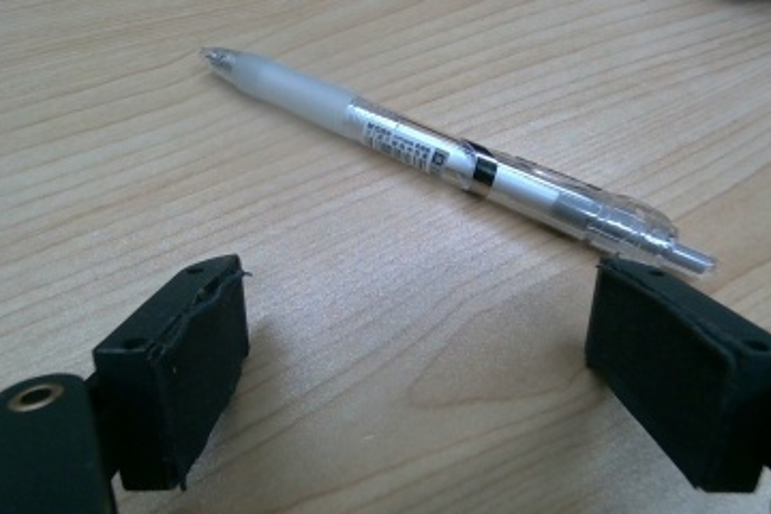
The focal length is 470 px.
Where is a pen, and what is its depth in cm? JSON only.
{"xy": [624, 228], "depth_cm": 11.0}
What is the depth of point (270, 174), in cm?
12.9
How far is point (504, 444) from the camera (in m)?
0.10
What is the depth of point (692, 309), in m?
0.07
